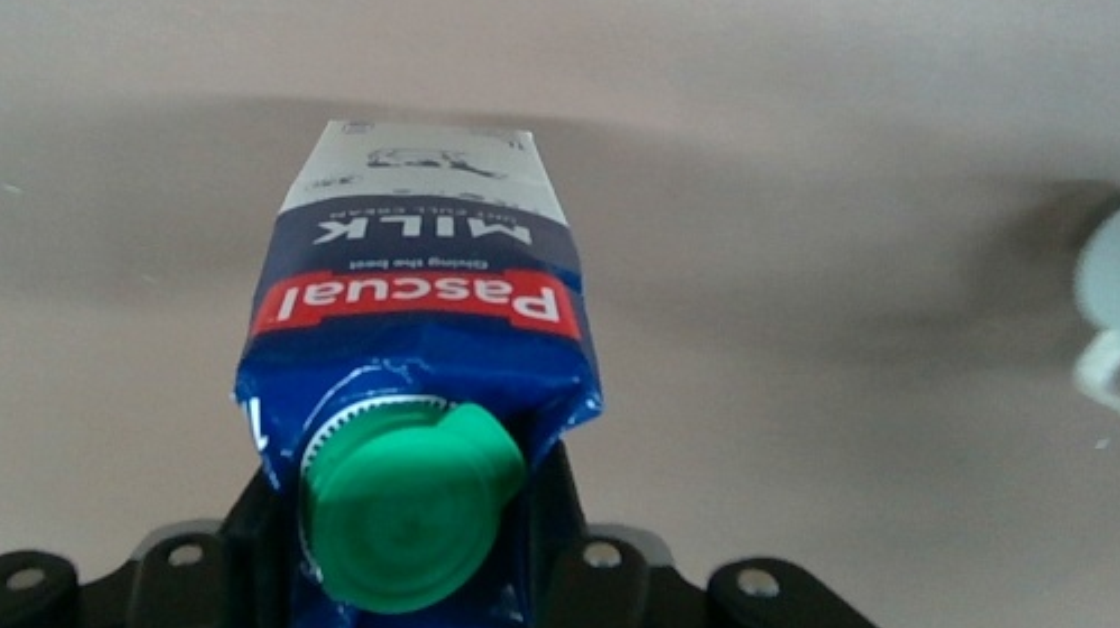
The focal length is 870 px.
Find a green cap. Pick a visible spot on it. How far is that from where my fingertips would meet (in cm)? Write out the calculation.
Where the fingertips would meet: pixel (417, 517), depth ≈ 16.4 cm
Green cap: pixel (411, 483), depth ≈ 13.0 cm
Forward = object depth - fingertip depth = 13.0 - 16.4 = -3.4 cm
Right of the fingertips ≈ 0.1 cm
Down from the fingertips ≈ -1.8 cm
Straight-line distance = √(forward² + right² + down²) = √((-3.4)² + 0.1² + (-1.8)²) = 3.8 cm
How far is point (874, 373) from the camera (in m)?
0.448
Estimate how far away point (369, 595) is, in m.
0.130
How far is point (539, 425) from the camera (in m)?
0.139
